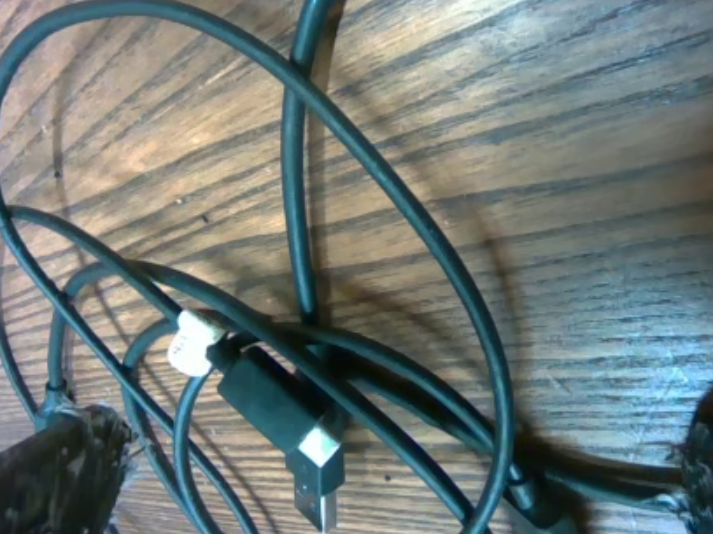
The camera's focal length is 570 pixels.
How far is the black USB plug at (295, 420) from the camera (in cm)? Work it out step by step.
Actual size ≈ 1.4 cm
Opposite edges: (268, 439), (323, 402)
Apparent size = √((323 − 268)² + (439 − 402)²) = 66 px
Distance = focal length × actual size / apparent size = 570 × 1.4 / 66 = 12.1 cm
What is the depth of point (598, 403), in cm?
10.2
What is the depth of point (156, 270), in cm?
13.2
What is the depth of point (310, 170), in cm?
11.0
